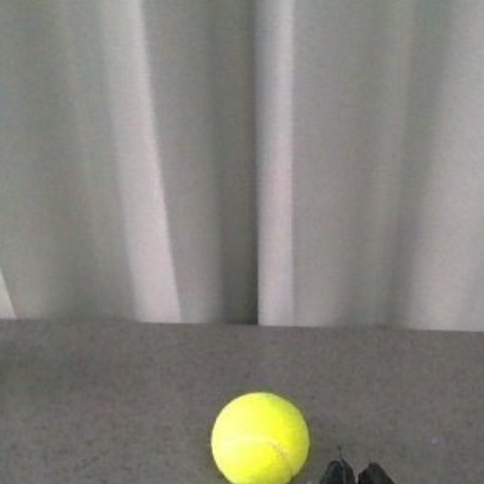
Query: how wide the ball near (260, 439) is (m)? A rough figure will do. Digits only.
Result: 0.07
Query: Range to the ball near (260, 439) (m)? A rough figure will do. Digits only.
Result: 0.44
